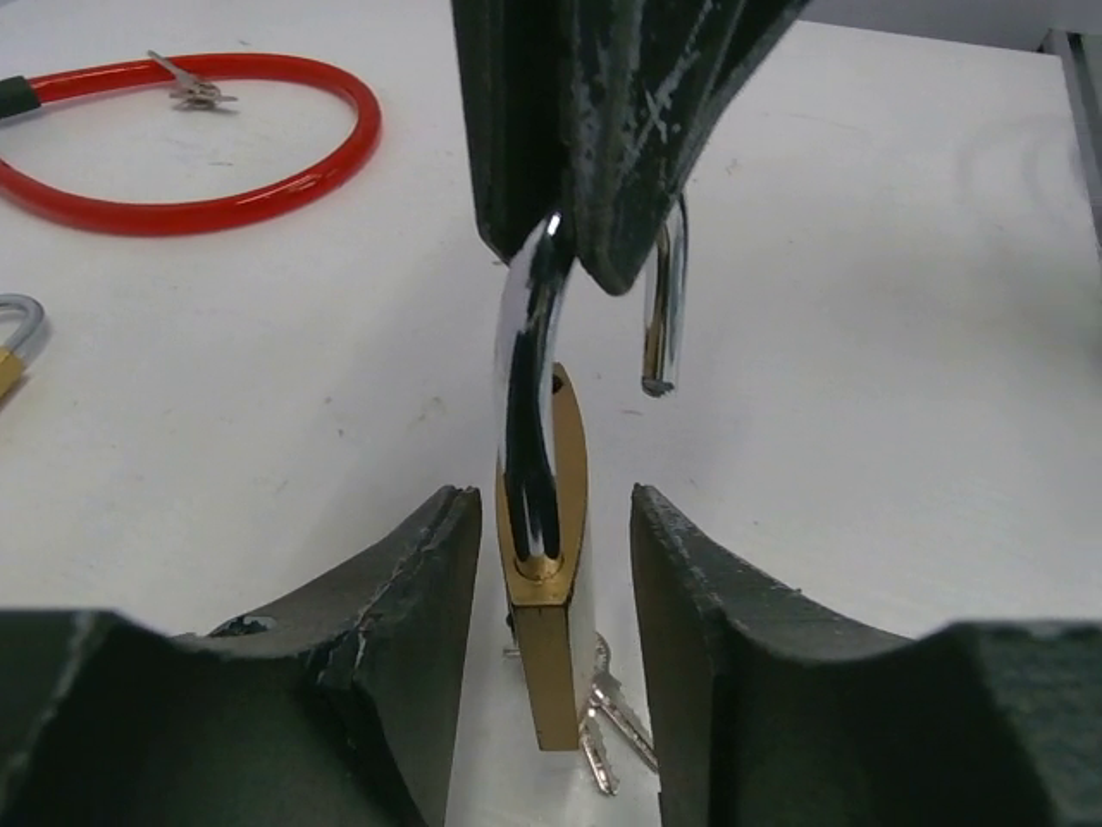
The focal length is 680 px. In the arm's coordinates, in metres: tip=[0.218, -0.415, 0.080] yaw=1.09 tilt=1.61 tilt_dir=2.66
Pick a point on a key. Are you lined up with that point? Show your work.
Key: at (606, 698)
Where the gripper would land, going straight down: (552, 620)
Gap right in the picture ≈ 0.014 m
Gap up in the picture ≈ -0.022 m
Picture right, in the arm's axes = (cos(yaw), sin(yaw)) = (cos(1.09), sin(1.09)) = (0.462, 0.887)
Picture up, in the arm's axes = (-sin(yaw), cos(yaw)) = (-0.887, 0.462)
Move = gap right * picture right + gap up * picture up = 0.014 * (0.462, 0.887) + (-0.022) * (-0.887, 0.462) = (0.026, 0.002) m
Goal = tip + move = (0.218, -0.415) + (0.026, 0.002) = (0.244, -0.413) m
Length of the move = sqrt(0.026^2 + 0.002^2) = 0.026 m
Lined up (within 0.02 m)? 0.026 >= 0.02, so no
